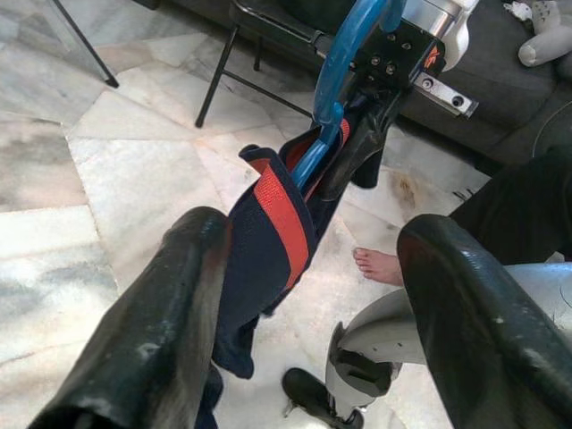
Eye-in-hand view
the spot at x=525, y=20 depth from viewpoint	118.6 centimetres.
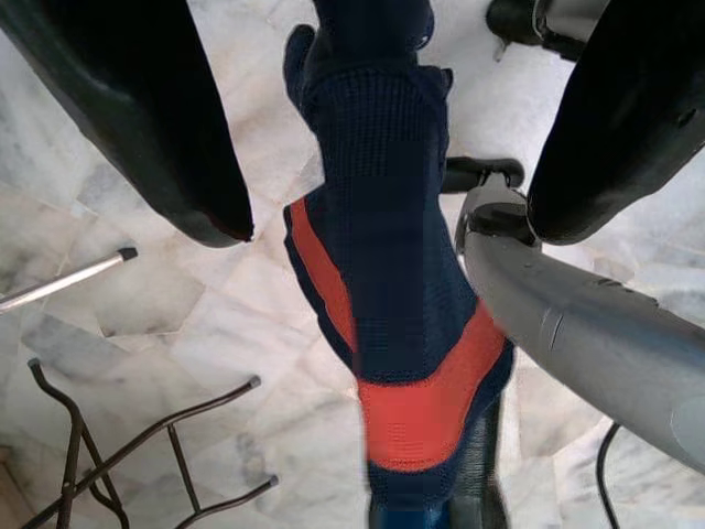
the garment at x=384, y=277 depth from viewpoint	7.4 centimetres.
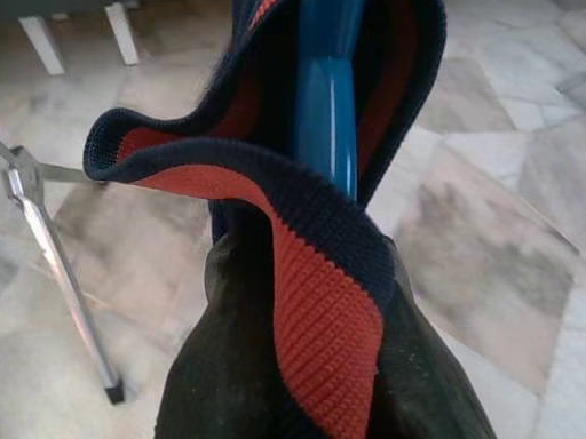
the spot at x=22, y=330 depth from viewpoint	74.5 centimetres.
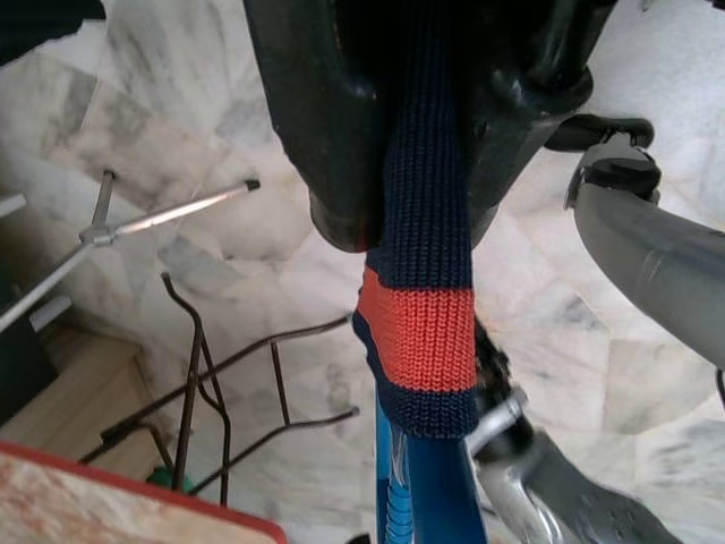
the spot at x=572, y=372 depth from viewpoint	116.9 centimetres.
